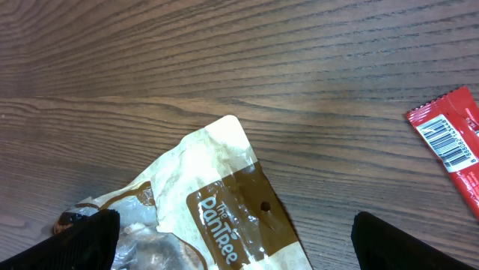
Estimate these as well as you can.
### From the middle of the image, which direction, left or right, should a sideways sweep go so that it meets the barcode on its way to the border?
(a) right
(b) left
a

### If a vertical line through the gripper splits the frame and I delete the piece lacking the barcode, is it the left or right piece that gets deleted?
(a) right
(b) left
b

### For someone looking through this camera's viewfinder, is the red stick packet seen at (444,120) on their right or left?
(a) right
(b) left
a

